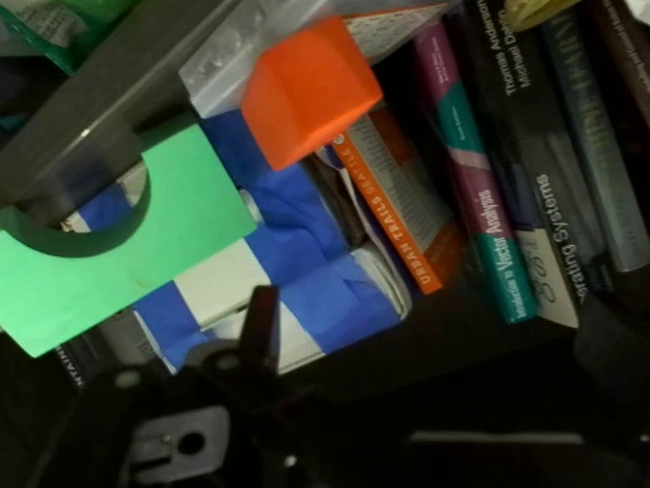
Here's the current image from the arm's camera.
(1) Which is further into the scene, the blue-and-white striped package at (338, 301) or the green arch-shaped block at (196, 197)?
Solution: the blue-and-white striped package
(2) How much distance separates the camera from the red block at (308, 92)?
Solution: roughly 21.0 centimeters
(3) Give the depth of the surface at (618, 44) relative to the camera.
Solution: roughly 33.0 centimeters
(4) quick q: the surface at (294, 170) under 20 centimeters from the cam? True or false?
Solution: false
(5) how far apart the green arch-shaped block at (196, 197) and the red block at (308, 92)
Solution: roughly 12.2 centimeters
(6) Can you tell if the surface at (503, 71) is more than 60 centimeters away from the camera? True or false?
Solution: false
